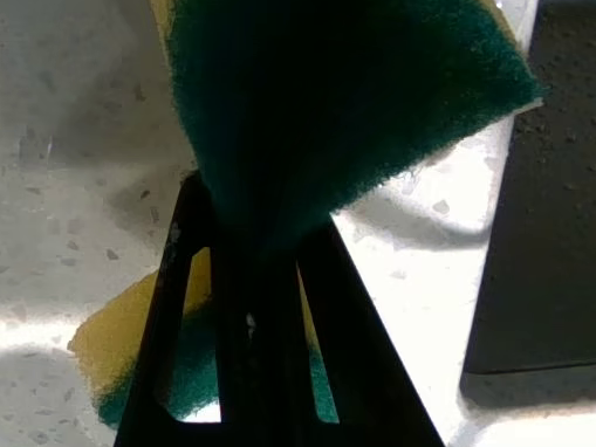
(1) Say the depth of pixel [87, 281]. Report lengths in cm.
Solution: 16.4 centimeters.
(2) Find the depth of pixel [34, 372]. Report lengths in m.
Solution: 0.179 meters.
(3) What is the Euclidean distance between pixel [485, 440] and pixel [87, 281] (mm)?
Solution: 121 millimeters.
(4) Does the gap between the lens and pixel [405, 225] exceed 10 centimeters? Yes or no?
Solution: Yes.
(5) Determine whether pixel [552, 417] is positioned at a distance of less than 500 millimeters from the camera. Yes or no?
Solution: Yes.
